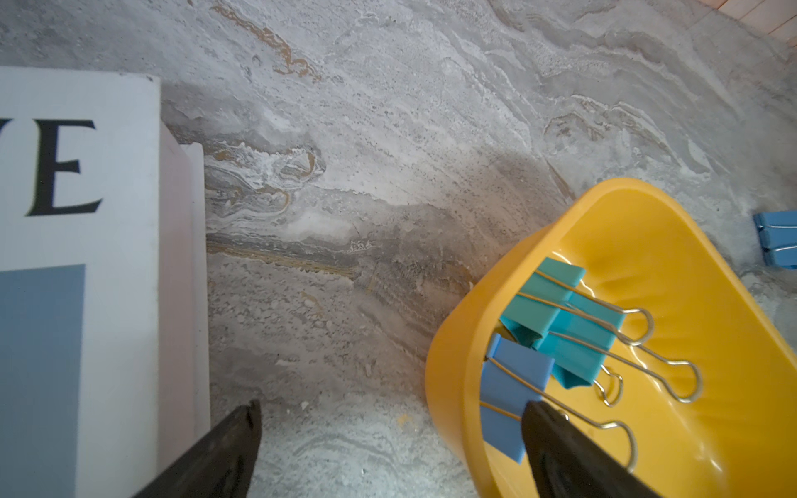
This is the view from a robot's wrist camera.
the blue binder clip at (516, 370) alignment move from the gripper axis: 6.2cm to the right and 2.7cm down
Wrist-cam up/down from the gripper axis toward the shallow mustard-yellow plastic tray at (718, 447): down
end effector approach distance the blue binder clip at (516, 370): 3.9cm
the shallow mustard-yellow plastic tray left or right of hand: right
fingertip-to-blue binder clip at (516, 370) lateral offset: 6.2cm to the right
